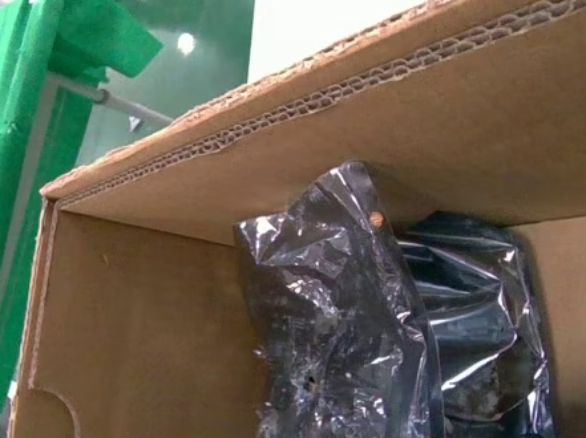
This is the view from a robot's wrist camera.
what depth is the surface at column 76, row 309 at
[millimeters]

252 millimeters.

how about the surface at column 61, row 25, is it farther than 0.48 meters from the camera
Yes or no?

Yes.

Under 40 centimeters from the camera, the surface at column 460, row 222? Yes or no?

Yes.

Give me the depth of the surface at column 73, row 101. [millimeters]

1312 millimeters.

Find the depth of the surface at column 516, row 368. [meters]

0.218 meters.

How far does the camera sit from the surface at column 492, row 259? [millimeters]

229 millimeters.

